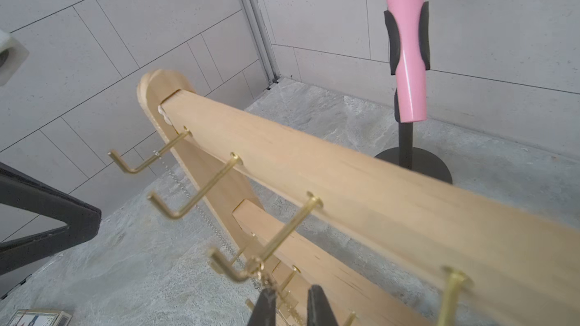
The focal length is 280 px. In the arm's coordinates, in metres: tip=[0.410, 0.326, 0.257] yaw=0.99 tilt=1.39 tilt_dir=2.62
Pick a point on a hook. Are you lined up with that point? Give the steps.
Hook: pixel (171, 143)
Going straight down, the gripper lands at: (291, 298)
Offset right in the picture ~ -0.055 m
Offset up in the picture ~ 0.064 m
Picture right, in the arm's axes = (cos(yaw), sin(yaw)) = (cos(0.99), sin(0.99)) = (0.549, 0.836)
Picture up, in the arm's axes = (-sin(yaw), cos(yaw)) = (-0.836, 0.549)
Move = offset right * picture right + offset up * picture up = -0.055 * (0.549, 0.836) + 0.064 * (-0.836, 0.549) = (-0.084, -0.011) m
New position = tip + move = (0.410, 0.326) + (-0.084, -0.011) = (0.326, 0.315) m
Length of the move = sqrt((-0.084)**2 + (-0.011)**2) = 0.085 m
Lined up (within 0.02 m)? 0.085 >= 0.02, so no
